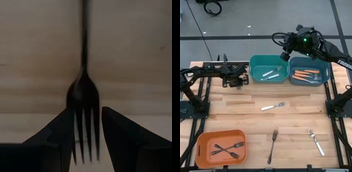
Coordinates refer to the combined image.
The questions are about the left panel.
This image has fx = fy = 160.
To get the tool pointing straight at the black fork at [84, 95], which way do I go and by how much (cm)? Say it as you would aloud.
left: zero centimetres, up: one centimetre
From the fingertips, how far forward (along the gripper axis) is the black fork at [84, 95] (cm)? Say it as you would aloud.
one centimetre
